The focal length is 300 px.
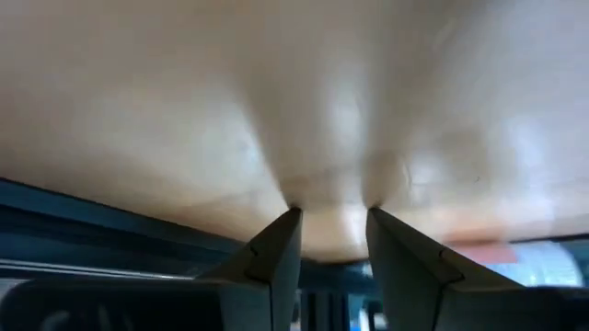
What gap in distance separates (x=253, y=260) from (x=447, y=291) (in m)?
0.039

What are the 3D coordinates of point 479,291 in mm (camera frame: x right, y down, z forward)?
(28, 19, 46)

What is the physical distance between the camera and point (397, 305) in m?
0.077

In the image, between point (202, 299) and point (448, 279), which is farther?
point (448, 279)

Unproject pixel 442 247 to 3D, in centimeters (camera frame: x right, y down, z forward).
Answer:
(3.5, 1.9, 7.1)

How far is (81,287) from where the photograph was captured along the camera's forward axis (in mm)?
35

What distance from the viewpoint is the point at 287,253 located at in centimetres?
7.4

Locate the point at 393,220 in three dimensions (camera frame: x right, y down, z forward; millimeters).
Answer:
(29, 16, 89)

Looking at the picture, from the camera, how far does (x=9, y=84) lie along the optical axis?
0.048 meters

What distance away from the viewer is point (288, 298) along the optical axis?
7.9cm

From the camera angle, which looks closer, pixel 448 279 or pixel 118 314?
pixel 118 314

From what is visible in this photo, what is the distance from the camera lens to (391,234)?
0.079m

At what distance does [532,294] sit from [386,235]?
4.6cm

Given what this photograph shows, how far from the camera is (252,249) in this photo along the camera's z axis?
7.1 cm

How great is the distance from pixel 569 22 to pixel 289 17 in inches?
1.52

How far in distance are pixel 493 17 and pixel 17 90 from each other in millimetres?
74

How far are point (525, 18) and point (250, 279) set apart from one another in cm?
6.1

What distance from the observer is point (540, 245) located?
7.40 inches

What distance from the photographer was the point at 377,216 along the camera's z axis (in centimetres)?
9.3
